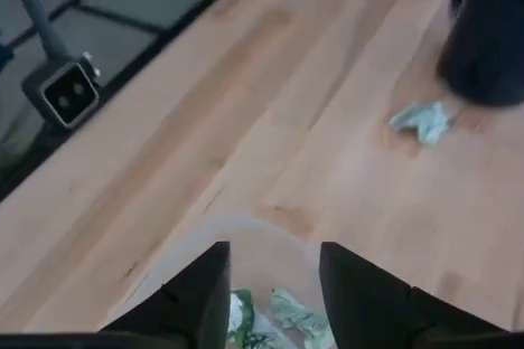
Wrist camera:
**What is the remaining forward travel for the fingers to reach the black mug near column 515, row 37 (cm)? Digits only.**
18.7

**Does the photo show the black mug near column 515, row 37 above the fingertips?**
yes

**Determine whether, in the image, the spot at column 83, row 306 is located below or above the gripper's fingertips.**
below

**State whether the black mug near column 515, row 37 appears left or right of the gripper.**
right

